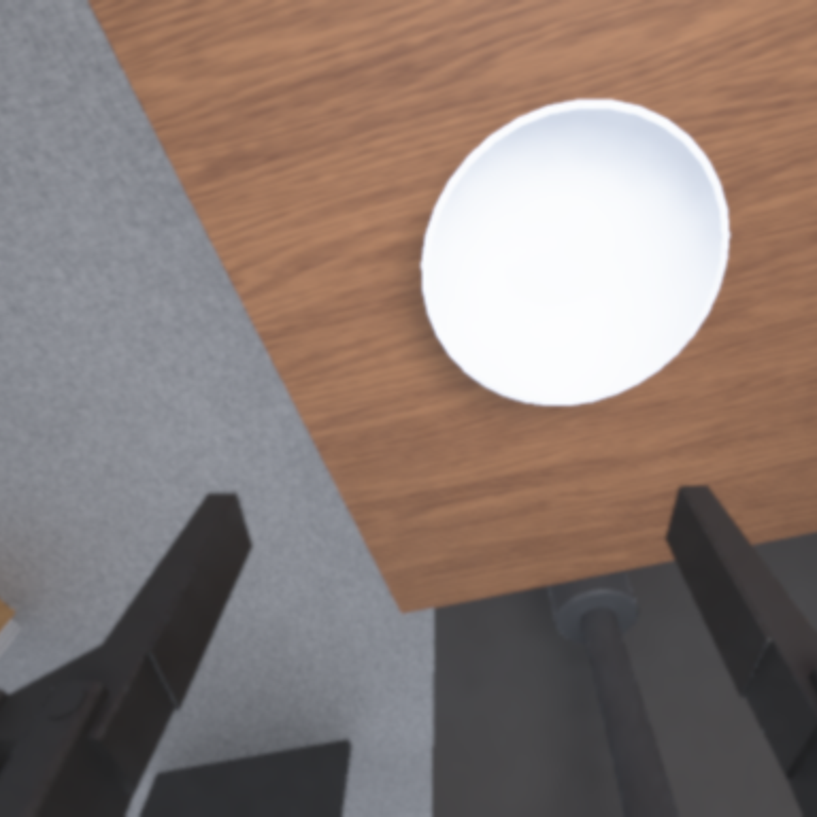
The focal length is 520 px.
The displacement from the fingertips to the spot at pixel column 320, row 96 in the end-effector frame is 8.0 centimetres left, 8.0 centimetres up and 27.7 centimetres forward.
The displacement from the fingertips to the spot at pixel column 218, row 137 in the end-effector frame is 14.6 centimetres left, 5.9 centimetres up and 27.6 centimetres forward.
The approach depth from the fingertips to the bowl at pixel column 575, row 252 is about 27.8 centimetres.
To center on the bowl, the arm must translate right.
